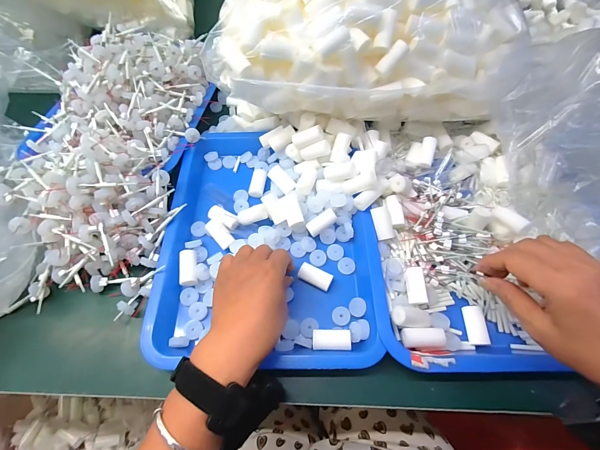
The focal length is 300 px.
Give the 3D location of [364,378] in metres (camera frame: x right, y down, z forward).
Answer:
(0.071, 0.169, 0.329)

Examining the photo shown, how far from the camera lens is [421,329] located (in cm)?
31.7

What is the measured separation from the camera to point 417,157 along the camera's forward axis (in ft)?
1.40

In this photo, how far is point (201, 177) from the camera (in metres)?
0.45

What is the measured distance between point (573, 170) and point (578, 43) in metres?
0.14

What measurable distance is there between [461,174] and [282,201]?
25.4 cm

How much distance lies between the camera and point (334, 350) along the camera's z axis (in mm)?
308

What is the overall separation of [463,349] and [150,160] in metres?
0.46

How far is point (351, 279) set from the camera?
14.48 inches

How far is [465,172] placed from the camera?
414 millimetres

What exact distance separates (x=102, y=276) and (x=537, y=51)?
599mm

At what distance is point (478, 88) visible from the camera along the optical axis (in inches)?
14.74

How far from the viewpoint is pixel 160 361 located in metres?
0.30

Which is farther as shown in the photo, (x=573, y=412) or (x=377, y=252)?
(x=377, y=252)

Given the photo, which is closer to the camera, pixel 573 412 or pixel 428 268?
pixel 573 412

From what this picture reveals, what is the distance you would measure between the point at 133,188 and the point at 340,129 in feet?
0.92

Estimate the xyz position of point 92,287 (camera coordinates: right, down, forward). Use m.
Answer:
(-0.251, 0.076, 0.356)

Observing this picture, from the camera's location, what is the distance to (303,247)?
381mm

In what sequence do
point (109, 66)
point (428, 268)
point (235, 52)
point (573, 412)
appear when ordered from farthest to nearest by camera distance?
point (109, 66) > point (428, 268) > point (235, 52) > point (573, 412)

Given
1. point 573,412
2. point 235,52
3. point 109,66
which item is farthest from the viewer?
point 109,66

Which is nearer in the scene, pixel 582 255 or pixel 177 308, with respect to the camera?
pixel 582 255

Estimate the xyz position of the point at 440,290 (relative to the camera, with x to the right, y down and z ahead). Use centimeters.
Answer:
(16.7, 7.8, 35.6)

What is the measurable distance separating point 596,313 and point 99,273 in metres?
0.49
